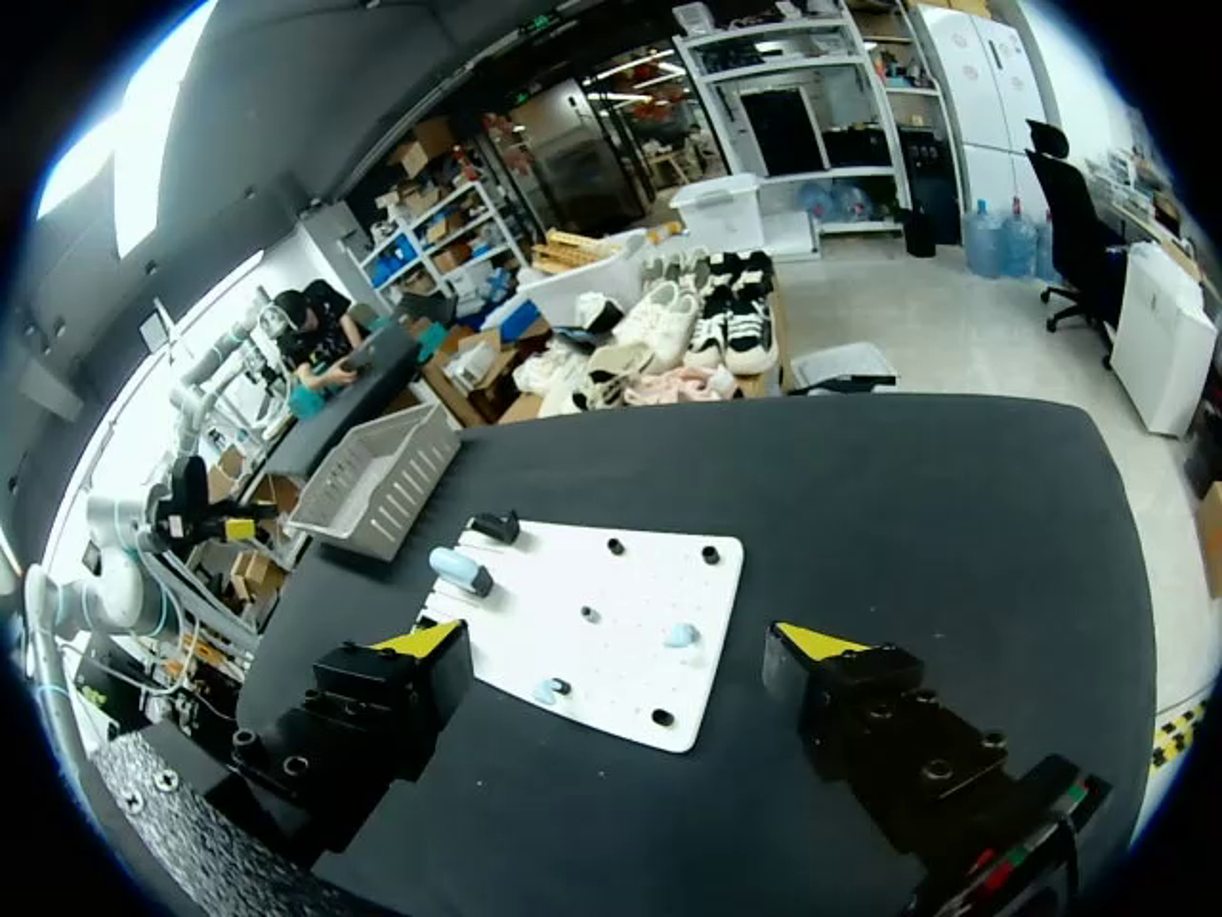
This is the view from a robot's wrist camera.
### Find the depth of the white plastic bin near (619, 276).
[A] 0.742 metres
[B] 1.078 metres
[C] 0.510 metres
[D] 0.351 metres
[B] 1.078 metres

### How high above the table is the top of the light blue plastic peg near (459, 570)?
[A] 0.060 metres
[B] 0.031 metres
[A] 0.060 metres

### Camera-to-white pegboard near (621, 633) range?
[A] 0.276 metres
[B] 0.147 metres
[A] 0.276 metres

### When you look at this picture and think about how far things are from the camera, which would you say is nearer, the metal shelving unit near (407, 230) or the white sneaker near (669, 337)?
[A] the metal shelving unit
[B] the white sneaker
[B] the white sneaker

